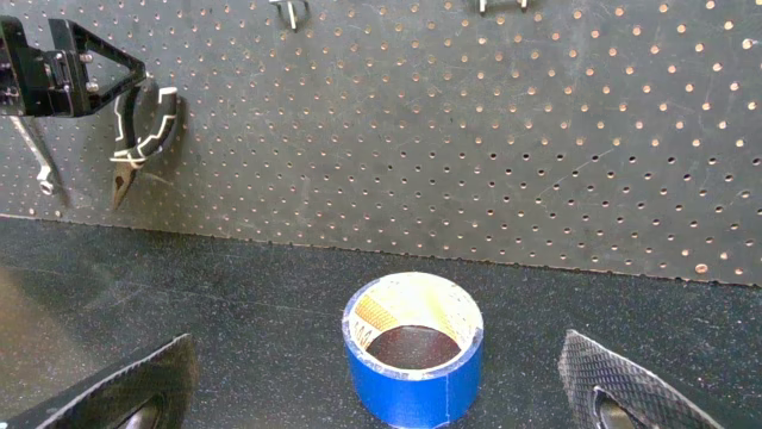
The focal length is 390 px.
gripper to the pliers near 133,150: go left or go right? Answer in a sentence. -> For alignment with the pliers near 133,150, the direction of travel is left.
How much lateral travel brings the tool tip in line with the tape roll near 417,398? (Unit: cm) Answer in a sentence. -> Seen from the wrist camera, the tape roll near 417,398 is offset from the fingertips by 2.0 cm to the right.
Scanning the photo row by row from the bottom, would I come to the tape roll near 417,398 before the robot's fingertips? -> Yes.
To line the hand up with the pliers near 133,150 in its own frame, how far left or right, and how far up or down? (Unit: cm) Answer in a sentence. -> Move the gripper 25.9 cm to the left and 5.4 cm down.
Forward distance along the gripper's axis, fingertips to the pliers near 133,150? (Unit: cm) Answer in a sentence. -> The axial distance from the jaws to the pliers near 133,150 is 30.7 cm.
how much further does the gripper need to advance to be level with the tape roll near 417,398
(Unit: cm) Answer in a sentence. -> To be level with the tape roll near 417,398, the gripper must still advance 7.5 cm.
